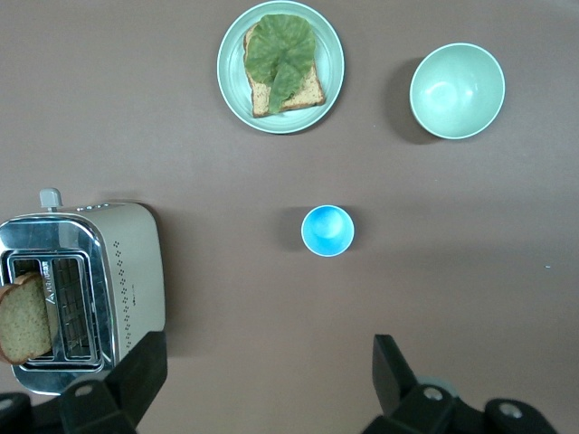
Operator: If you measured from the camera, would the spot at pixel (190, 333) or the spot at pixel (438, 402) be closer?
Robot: The spot at pixel (438, 402).
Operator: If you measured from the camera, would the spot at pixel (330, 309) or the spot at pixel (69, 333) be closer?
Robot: The spot at pixel (69, 333).
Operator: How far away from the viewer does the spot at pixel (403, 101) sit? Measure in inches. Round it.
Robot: Roughly 22 inches.
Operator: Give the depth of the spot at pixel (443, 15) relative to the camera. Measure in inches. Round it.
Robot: Roughly 21 inches.
